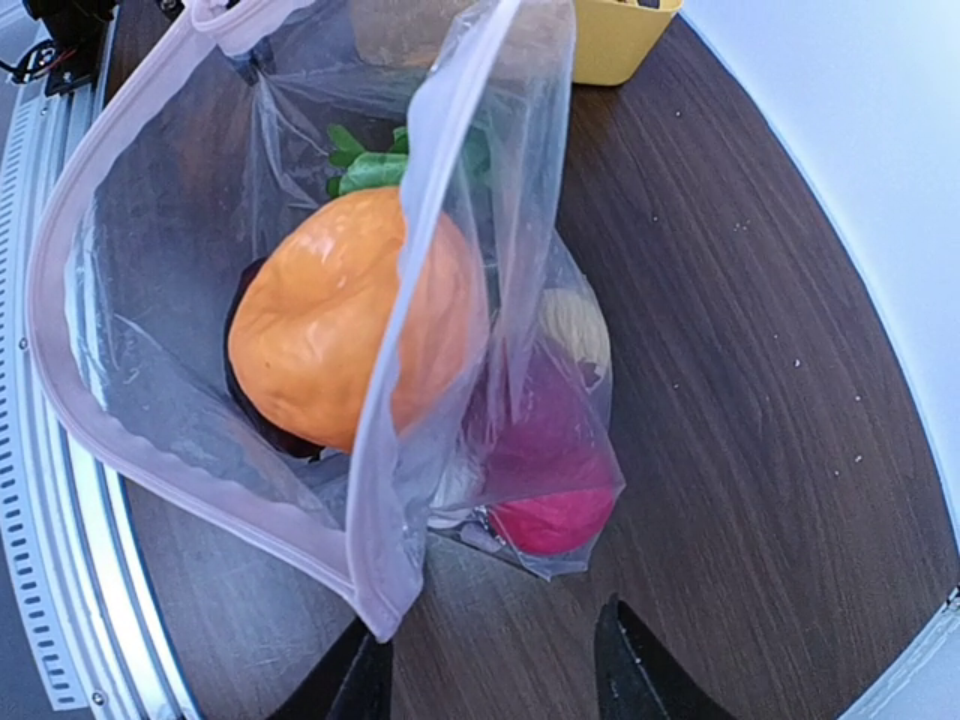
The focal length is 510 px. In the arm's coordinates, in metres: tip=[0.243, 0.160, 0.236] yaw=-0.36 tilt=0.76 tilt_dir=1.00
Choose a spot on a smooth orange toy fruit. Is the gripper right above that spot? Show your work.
Smooth orange toy fruit: at (308, 329)
Going straight down, the gripper lands at: (428, 559)
Offset right in the picture: about -0.042 m
Offset up in the picture: about 0.065 m
Picture right, in the arm's axes = (cos(yaw), sin(yaw)) = (cos(-0.36), sin(-0.36)) = (0.936, -0.352)
Picture up, in the arm's axes = (-sin(yaw), cos(yaw)) = (0.352, 0.936)
Move = offset right * picture right + offset up * picture up = -0.042 * (0.936, -0.352) + 0.065 * (0.352, 0.936) = (-0.016, 0.076) m
New position = tip + move = (0.243, 0.160) + (-0.016, 0.076) = (0.227, 0.236) m
Distance to move = sqrt((-0.016)^2 + 0.076^2) = 0.078 m
Lined up (within 0.02 m)? 0.078 >= 0.02, so no
